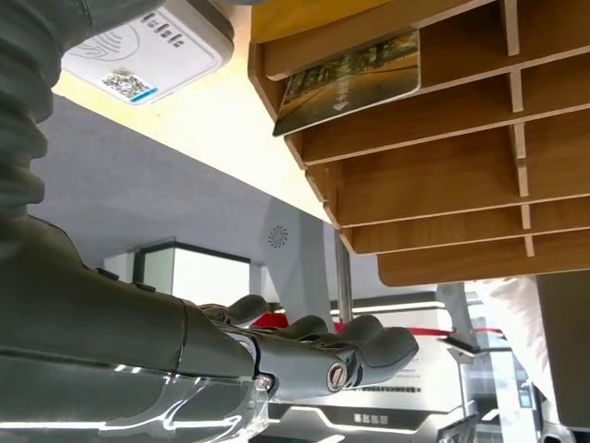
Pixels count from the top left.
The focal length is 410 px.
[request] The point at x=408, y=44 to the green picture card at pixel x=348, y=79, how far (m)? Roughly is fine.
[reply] 0.02 m
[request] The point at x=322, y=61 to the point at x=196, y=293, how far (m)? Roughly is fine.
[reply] 2.07 m
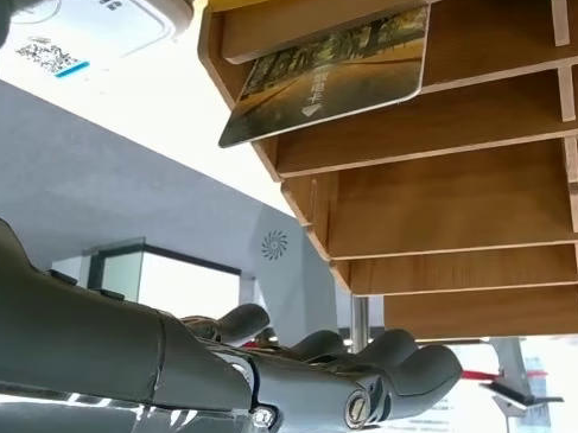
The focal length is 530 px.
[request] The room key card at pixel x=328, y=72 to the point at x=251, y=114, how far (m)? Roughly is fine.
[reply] 0.02 m
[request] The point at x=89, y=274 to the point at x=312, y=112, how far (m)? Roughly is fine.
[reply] 2.22 m
